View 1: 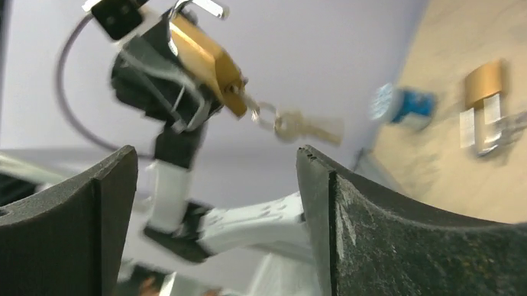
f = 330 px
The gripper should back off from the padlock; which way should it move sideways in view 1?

Left.

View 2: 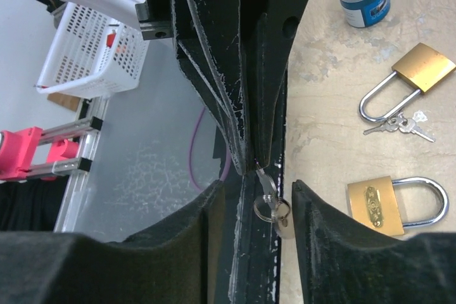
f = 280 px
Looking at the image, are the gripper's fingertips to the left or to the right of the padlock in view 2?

Left.

